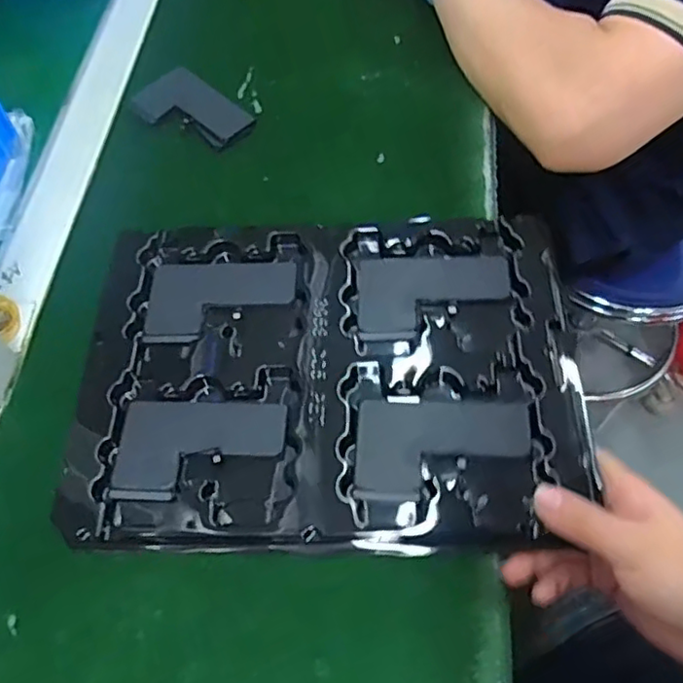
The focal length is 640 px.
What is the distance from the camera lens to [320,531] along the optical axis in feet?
1.11

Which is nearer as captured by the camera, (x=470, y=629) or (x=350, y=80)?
(x=470, y=629)

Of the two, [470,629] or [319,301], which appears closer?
[470,629]

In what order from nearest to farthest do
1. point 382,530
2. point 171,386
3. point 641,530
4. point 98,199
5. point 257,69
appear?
point 641,530 < point 382,530 < point 171,386 < point 98,199 < point 257,69

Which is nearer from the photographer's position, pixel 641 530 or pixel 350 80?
pixel 641 530

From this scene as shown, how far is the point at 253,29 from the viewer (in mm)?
560

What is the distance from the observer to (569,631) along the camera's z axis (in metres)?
0.49

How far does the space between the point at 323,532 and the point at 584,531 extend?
130 millimetres

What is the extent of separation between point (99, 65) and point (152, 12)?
76 millimetres

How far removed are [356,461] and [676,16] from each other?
1.135 feet

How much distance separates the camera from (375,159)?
0.48 m

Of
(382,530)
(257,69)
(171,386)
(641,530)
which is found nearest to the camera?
(641,530)

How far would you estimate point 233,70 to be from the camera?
0.54 meters

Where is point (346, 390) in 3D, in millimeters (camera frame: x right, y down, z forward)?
(3, 29, 379)

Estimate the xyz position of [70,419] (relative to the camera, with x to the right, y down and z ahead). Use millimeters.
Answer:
(-163, 47, 384)

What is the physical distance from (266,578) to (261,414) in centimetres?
9.3

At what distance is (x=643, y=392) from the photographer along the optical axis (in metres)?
1.14

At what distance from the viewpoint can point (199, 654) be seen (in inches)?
12.63

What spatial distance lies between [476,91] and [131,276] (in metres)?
0.29

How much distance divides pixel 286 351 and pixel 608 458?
0.19 m

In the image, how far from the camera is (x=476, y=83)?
1.610 feet

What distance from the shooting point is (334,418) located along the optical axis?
36.9 cm

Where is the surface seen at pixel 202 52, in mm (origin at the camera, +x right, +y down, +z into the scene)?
(-119, -248, 548)
